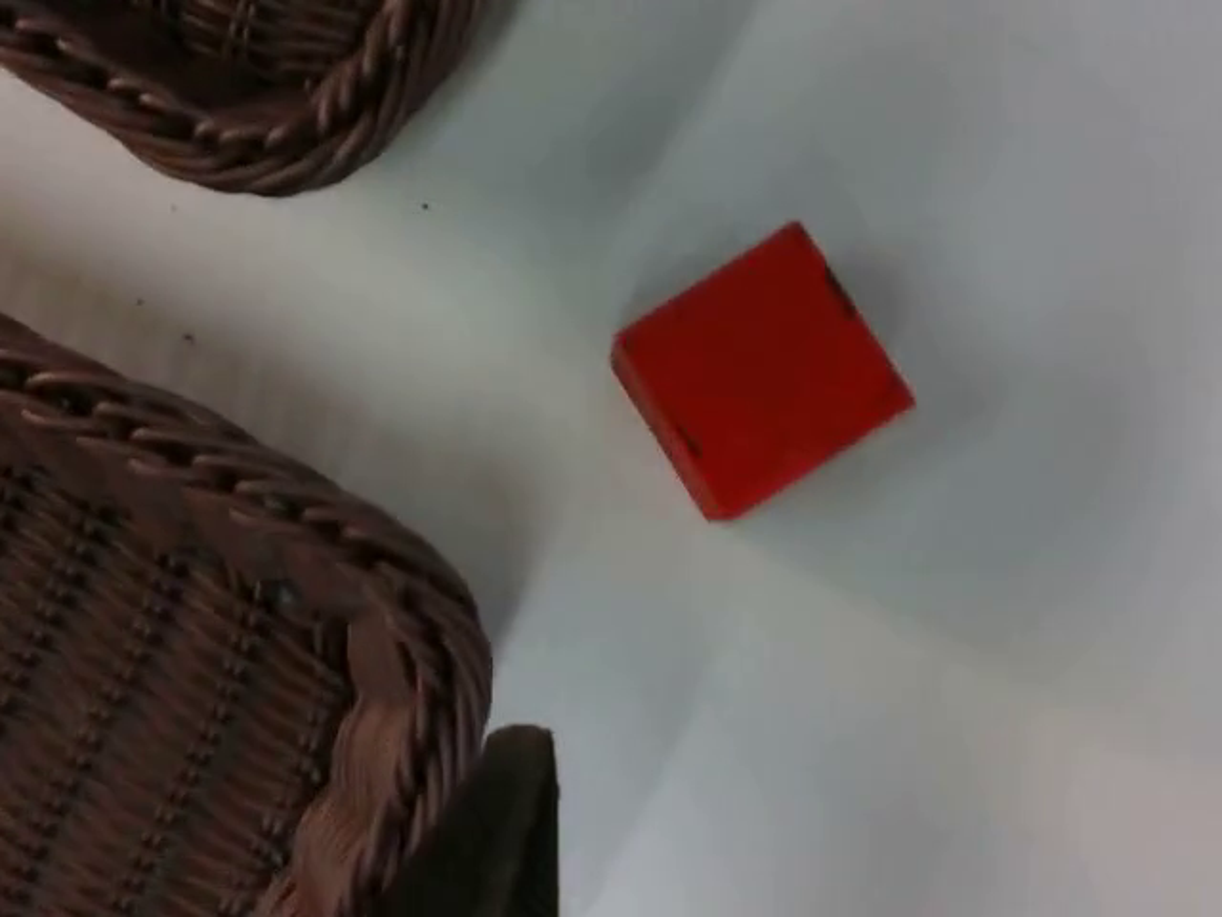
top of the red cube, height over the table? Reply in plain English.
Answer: The top of the red cube is 4.8 centimetres above the table.
